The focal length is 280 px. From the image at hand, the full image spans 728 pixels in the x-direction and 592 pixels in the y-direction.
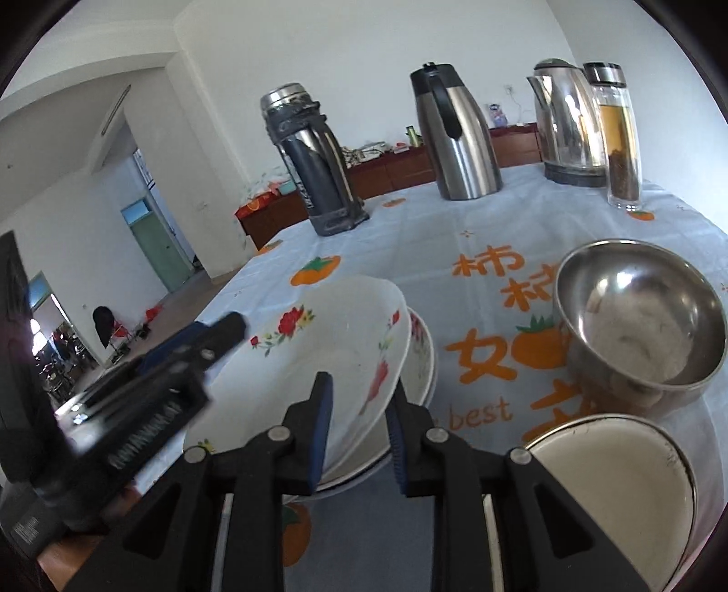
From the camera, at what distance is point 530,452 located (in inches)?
2.41

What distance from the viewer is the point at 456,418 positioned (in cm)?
15.5

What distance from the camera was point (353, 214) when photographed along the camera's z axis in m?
0.523

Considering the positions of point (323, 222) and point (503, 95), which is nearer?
point (323, 222)

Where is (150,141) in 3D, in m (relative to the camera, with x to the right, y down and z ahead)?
(-2.894, -2.394, 2.571)

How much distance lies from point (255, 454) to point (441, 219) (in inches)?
16.58

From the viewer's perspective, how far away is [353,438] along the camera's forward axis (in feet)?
0.316

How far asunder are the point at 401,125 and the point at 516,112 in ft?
3.368

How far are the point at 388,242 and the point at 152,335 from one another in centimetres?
451.0

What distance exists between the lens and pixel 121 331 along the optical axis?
12.226 feet

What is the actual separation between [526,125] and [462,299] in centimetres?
230.6

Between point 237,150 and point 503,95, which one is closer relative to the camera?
point 503,95

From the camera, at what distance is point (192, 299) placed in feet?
12.762

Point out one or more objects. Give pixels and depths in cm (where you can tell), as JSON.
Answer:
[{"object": "white floral plate", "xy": [318, 346], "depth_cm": 19.7}, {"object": "steel bowl", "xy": [641, 319]}]

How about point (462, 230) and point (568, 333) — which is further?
point (462, 230)

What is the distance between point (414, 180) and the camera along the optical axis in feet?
6.477

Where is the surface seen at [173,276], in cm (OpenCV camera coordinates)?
(-404.5, -77.4, 520.7)

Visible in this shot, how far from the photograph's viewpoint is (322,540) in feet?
0.390
